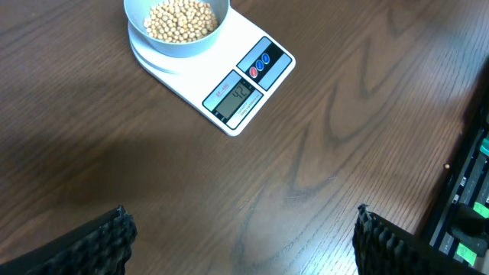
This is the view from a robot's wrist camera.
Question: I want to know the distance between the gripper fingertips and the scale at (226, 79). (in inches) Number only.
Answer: 10.4

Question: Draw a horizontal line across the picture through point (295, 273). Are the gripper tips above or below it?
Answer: above

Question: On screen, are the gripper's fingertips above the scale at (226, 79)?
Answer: no

